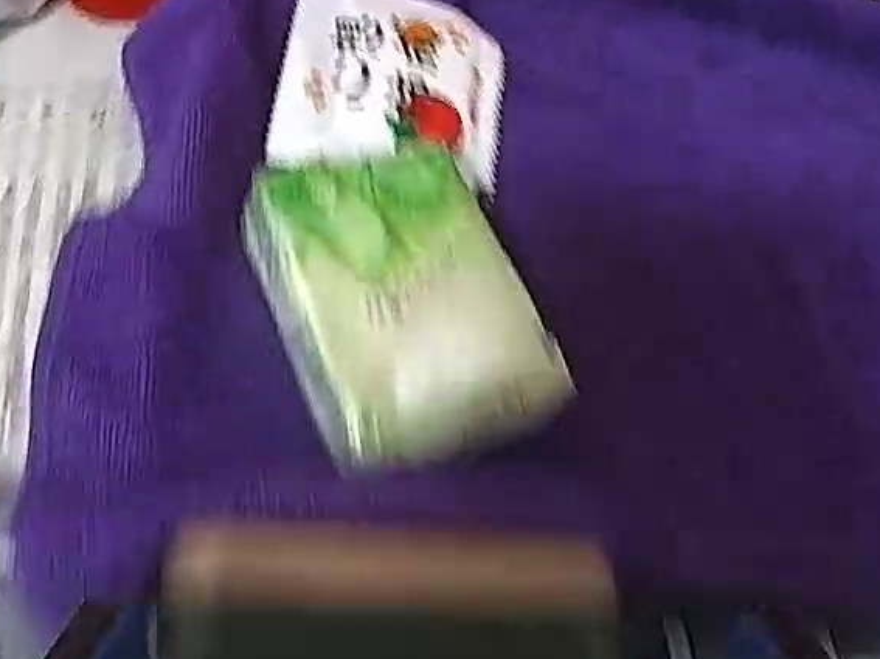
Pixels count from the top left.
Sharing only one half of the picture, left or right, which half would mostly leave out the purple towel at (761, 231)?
Left
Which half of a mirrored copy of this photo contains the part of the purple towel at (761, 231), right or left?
Left
